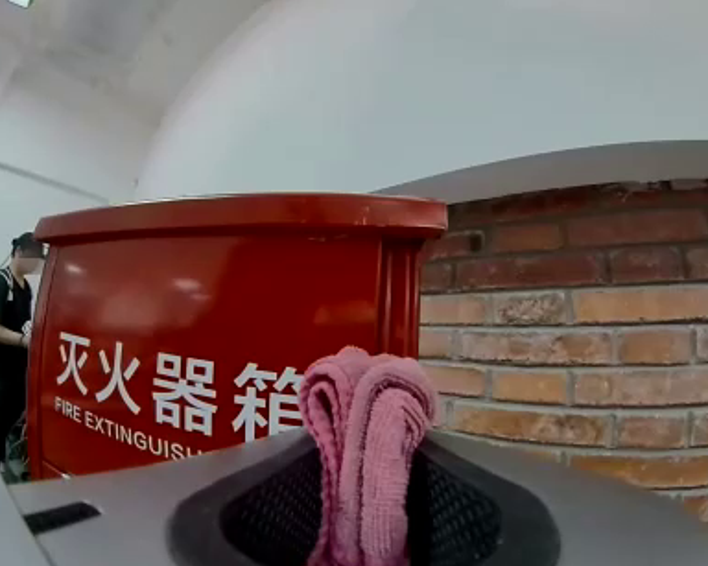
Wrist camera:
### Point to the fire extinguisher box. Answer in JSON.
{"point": [209, 341]}

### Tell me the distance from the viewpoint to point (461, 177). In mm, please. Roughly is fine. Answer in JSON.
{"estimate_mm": 366}

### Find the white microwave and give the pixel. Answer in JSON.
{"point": null}

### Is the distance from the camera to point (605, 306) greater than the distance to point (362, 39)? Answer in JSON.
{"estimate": false}

